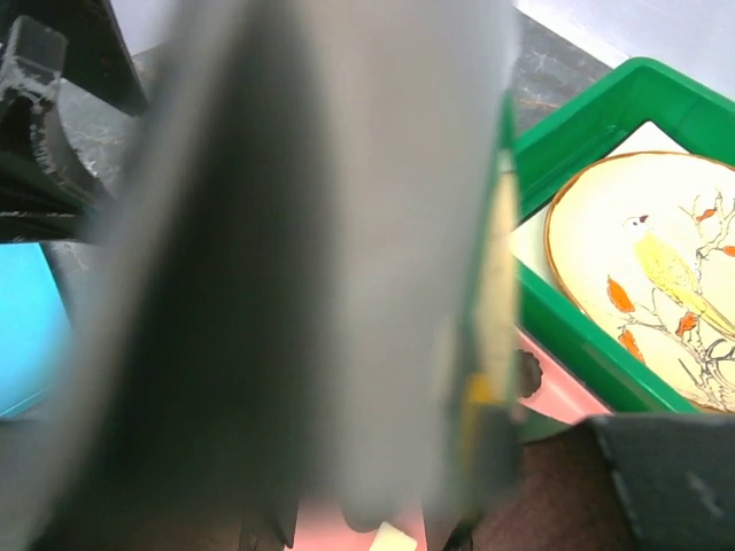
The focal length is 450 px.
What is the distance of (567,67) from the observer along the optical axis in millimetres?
455

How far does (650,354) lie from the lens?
0.276 metres

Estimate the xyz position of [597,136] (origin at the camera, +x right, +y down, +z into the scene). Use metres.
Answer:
(0.198, -0.120, 0.380)

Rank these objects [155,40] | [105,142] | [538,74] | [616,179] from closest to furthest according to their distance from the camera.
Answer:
[616,179]
[105,142]
[538,74]
[155,40]

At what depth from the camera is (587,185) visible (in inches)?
12.76

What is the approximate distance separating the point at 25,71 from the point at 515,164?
282 millimetres

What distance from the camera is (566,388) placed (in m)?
0.280

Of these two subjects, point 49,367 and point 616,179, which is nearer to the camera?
point 49,367

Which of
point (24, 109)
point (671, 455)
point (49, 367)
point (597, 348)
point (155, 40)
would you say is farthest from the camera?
point (155, 40)

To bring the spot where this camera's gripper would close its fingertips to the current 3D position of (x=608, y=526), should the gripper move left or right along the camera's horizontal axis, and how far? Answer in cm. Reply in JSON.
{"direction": "right", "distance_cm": 2.1}

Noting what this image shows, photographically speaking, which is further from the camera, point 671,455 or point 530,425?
point 530,425

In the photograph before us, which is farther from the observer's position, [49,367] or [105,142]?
[105,142]

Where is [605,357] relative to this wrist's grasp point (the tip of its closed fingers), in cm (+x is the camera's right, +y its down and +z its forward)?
(13.3, 2.3, 9.4)

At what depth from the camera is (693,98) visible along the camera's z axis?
1.137 ft

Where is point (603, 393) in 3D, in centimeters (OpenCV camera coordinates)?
(14.6, 7.2, 27.3)

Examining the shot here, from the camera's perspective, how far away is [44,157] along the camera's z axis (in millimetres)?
130

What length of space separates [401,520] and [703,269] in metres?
0.264

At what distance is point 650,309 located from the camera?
11.54 inches

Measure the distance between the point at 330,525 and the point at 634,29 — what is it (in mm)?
520

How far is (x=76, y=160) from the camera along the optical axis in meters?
0.156

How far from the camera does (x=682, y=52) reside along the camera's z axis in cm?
42.1

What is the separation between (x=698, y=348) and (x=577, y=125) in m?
0.181

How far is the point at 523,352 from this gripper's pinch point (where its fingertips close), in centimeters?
16.8

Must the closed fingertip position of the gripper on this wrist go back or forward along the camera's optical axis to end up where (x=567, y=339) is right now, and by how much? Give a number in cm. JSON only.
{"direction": "forward", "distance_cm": 11.8}

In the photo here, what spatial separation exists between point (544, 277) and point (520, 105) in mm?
210

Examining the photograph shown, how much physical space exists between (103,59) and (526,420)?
243mm

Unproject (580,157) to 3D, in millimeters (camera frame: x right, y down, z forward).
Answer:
(182, -100, 377)
